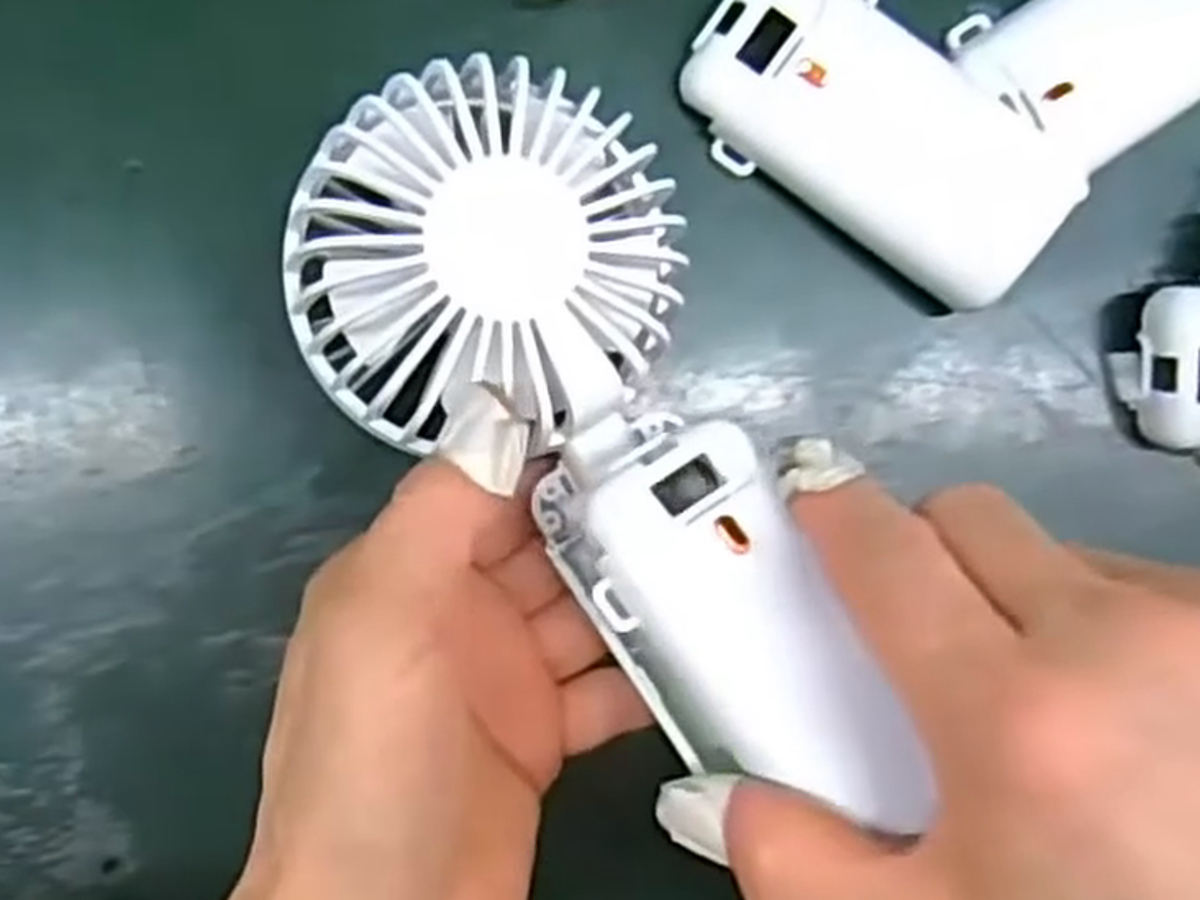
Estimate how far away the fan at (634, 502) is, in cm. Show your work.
Edges: (516, 59), (861, 827)
Actual span ≈ 17.4 cm
Span in the image = √((861 - 516)² + (827 - 59)²) = 842 px
Focal length ≈ 1230 px
Distance = focal length · actual span / span in the image = 1230 · 17.4 / 842 = 25.4 cm
